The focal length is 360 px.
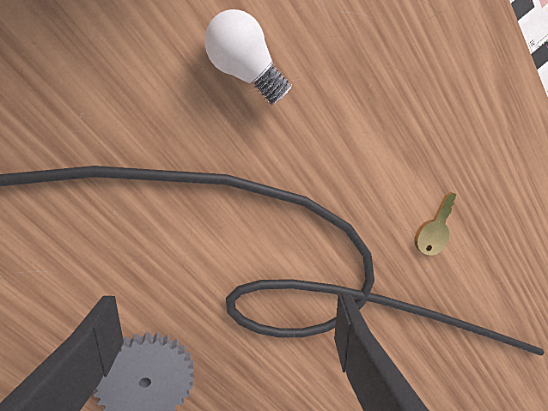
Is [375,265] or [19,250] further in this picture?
[375,265]

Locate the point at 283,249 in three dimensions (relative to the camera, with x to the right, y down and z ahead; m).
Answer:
(0.005, 0.024, 0.199)

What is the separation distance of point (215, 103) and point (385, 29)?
9.4 centimetres

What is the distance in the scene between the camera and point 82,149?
0.16 metres

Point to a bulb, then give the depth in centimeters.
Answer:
(244, 53), 14.6 centimeters

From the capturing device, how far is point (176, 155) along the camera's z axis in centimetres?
17.3

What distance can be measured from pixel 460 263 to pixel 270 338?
13.1 cm

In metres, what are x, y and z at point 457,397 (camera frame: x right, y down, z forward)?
(0.134, 0.141, 0.262)

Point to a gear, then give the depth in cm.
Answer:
(147,376), 19.1 cm

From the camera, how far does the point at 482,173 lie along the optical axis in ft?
0.71

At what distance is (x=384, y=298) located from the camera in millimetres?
219

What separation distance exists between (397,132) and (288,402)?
0.18 metres

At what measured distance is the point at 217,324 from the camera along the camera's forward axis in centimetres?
20.2

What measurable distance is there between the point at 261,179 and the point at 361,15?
0.311 feet

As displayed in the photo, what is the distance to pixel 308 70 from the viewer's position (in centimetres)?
17.8

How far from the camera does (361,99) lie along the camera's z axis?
188 mm

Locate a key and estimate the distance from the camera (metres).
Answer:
(435, 229), 0.216 metres

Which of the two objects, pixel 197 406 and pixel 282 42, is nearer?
pixel 282 42

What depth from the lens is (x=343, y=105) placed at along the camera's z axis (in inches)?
7.34

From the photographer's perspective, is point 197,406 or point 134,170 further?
point 197,406
